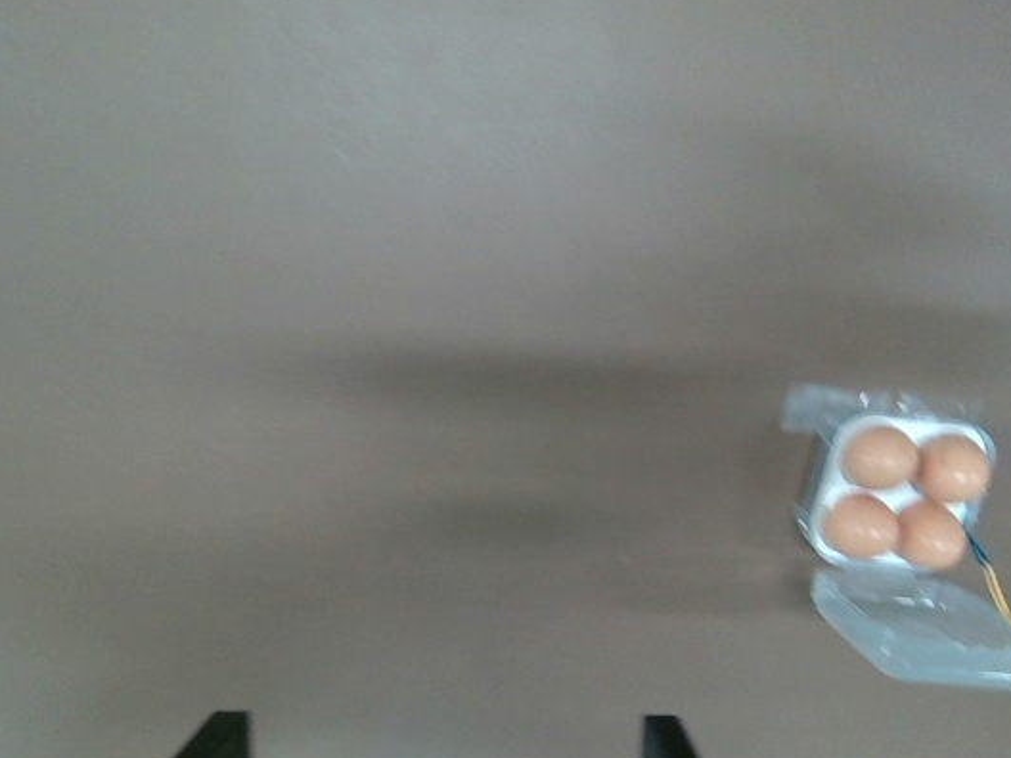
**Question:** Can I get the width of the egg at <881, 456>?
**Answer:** Around 4.5 centimetres.

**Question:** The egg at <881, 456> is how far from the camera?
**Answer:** Around 44.0 centimetres.

